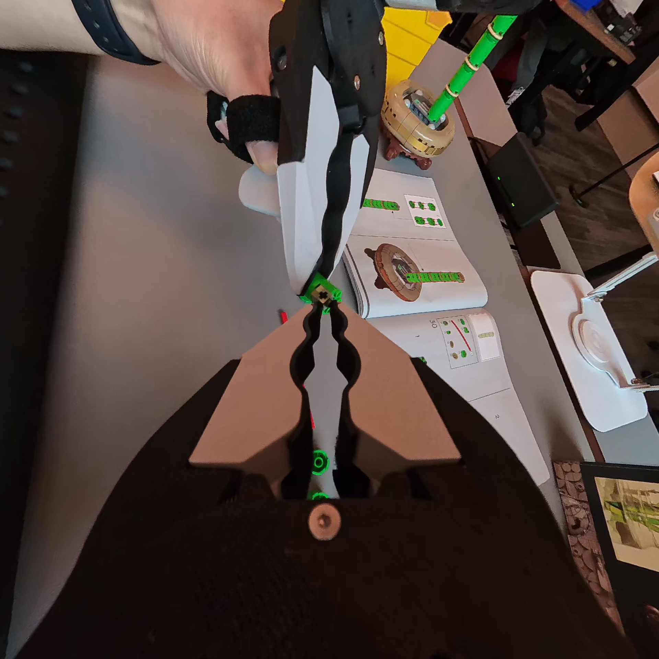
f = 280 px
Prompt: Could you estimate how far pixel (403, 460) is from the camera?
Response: 6.4 cm

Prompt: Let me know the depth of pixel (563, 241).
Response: 48.7 cm

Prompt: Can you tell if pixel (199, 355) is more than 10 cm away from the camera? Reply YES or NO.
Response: YES

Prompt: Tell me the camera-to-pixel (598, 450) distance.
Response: 33.5 cm

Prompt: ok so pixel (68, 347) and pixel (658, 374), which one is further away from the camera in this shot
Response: pixel (658, 374)

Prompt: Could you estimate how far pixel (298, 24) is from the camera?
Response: 11.0 cm

